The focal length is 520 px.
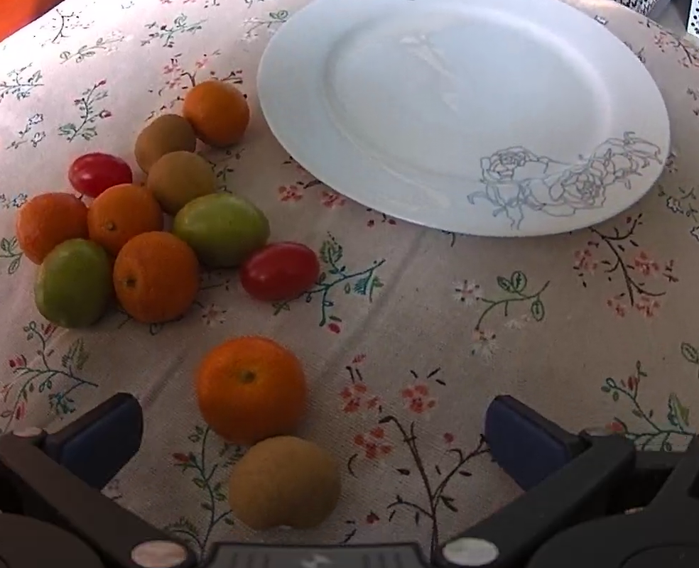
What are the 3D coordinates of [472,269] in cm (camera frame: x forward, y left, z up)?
(19.1, -4.5, 0.5)

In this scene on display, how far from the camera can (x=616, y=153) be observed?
207mm

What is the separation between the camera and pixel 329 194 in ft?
0.69

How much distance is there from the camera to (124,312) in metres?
0.18

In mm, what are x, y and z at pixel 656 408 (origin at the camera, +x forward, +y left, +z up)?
(158, -107, -43)

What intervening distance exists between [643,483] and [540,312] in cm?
10.7

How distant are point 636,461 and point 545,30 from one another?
0.26m

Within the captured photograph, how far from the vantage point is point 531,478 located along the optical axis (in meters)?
0.11

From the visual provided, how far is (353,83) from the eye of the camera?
0.24 m

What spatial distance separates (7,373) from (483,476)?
0.17m

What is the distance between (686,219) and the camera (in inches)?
8.03

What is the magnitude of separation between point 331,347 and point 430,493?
57 millimetres

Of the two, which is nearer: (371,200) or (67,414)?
(67,414)

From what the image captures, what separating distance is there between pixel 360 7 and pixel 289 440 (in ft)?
0.79

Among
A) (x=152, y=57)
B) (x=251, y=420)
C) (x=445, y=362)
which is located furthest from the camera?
(x=152, y=57)

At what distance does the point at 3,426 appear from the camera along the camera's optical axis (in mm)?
153

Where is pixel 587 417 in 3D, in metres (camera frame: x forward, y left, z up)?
(0.158, -0.079, -0.044)

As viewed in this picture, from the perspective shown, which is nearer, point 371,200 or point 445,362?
point 445,362

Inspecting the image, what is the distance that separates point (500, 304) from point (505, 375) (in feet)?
0.09

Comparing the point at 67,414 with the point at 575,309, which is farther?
the point at 575,309

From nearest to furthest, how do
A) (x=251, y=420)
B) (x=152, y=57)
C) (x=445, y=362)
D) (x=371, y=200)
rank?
(x=251, y=420) → (x=445, y=362) → (x=371, y=200) → (x=152, y=57)

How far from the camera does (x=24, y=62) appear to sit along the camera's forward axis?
0.939 ft

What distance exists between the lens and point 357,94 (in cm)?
23.8
